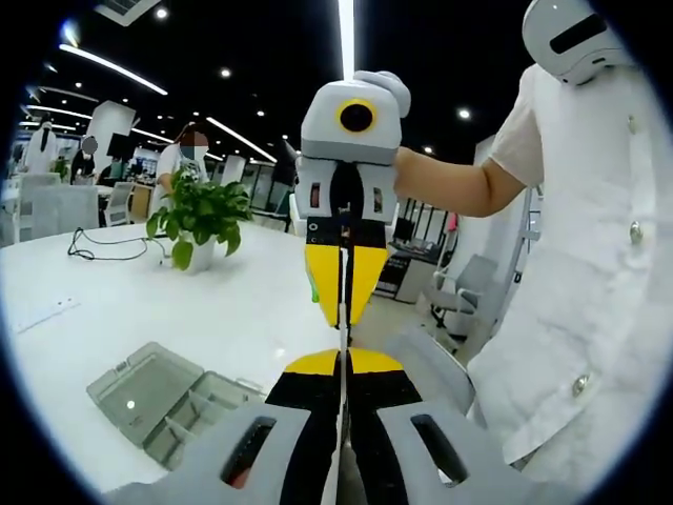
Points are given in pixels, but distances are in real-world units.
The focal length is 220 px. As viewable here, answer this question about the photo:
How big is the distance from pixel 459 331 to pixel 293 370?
244.8 centimetres

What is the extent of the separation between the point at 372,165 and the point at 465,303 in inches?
78.82

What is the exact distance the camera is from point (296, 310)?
572 millimetres

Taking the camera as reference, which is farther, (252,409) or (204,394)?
(204,394)

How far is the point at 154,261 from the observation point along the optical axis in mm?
536

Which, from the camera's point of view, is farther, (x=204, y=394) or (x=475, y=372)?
(x=204, y=394)

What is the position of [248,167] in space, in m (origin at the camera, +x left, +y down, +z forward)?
(2.134, -1.926, 4.557)

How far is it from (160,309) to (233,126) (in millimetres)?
5153

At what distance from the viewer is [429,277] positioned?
9.128 feet

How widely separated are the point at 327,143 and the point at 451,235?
3116 millimetres

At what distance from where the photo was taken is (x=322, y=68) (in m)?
2.315

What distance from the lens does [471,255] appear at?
228.1cm

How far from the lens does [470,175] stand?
286mm

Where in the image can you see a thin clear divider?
(342, 340)

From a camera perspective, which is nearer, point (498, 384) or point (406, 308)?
point (498, 384)

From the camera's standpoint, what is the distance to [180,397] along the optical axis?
161 millimetres

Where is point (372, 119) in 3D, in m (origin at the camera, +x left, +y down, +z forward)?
(-0.023, -0.094, 0.137)

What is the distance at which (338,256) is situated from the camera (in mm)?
132

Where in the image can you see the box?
(137, 385)
